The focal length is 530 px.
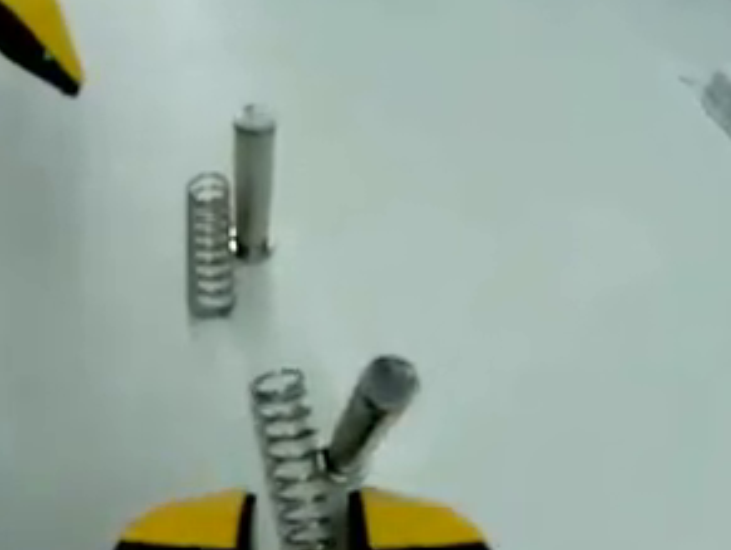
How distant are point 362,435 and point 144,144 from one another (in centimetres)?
15.5

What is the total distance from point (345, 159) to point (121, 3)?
0.188 metres

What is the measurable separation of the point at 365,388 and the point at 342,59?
212 millimetres

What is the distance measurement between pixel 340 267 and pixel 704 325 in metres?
0.165

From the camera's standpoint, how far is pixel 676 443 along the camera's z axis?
0.166 meters

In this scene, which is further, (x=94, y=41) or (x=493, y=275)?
(x=94, y=41)

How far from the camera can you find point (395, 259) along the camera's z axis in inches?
7.43

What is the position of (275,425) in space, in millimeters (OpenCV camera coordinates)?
(-25, 43, 145)

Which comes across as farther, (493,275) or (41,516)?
(493,275)

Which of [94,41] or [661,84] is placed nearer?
[94,41]

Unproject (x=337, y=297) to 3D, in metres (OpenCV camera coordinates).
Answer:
(-0.009, 0.008, 0.175)

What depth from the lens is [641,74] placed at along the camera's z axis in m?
0.333

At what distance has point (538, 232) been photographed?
0.694 ft

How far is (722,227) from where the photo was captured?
0.807 ft

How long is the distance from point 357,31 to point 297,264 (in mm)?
171

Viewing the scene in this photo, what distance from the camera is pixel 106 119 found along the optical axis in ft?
0.672

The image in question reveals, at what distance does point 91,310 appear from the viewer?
0.503 feet

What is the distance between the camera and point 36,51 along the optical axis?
0.121 meters

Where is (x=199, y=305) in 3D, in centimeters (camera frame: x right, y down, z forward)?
(-5.1, 1.0, 15.9)

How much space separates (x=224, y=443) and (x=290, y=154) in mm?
121

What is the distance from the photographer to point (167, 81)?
226mm

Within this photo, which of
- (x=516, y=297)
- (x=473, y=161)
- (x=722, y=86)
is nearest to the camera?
(x=516, y=297)

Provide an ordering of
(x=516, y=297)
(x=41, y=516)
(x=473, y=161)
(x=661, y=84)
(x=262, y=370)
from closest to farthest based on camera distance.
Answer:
(x=41, y=516)
(x=262, y=370)
(x=516, y=297)
(x=473, y=161)
(x=661, y=84)
